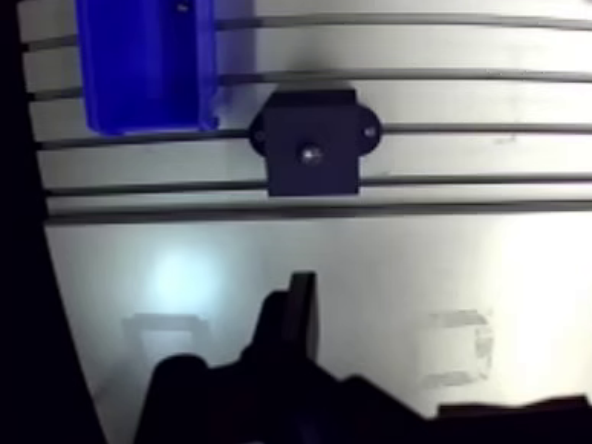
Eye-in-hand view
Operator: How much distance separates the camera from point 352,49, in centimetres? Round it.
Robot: Close to 50 cm.
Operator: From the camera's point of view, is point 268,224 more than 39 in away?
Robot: Nope.
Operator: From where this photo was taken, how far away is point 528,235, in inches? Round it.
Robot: Estimated at 21 in.
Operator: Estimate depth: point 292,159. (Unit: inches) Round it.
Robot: Around 18 in.
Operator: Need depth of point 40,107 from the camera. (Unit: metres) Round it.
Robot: 0.53 m, roughly.
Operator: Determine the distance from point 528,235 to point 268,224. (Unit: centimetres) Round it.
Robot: About 25 cm.
